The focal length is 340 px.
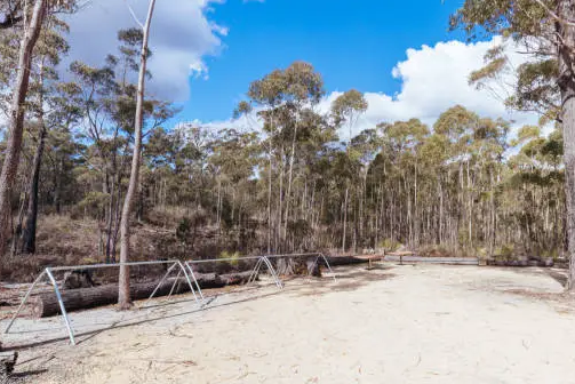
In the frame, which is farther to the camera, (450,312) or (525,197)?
(525,197)

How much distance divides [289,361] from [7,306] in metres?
6.05

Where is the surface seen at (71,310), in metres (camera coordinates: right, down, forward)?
(-3.80, 2.08, 6.16)

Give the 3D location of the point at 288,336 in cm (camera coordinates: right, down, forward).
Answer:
(2, 182, 425)

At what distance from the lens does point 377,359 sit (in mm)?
3365

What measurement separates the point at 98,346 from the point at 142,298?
11.7ft

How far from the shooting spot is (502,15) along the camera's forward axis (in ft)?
24.6

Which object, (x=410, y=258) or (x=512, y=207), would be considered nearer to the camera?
(x=410, y=258)

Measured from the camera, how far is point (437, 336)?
402 centimetres

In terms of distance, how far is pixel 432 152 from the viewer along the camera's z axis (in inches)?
684

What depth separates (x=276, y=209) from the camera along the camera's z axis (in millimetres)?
20427

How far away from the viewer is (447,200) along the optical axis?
21.2 metres

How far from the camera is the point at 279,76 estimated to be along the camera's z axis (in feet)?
41.7

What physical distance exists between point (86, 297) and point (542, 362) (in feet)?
22.9

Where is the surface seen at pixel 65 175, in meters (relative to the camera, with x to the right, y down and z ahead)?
(-18.46, -1.41, 29.01)

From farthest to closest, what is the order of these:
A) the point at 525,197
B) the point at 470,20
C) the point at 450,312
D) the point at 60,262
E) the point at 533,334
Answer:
the point at 525,197
the point at 60,262
the point at 470,20
the point at 450,312
the point at 533,334

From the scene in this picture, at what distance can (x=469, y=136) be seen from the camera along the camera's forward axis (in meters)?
18.2

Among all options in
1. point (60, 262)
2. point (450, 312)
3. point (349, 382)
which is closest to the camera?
point (349, 382)

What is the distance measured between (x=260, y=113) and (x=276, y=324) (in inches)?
413

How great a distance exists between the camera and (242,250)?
1989 cm

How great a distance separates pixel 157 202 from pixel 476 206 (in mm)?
27321

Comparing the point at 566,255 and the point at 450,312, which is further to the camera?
the point at 566,255

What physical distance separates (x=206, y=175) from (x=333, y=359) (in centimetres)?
2658
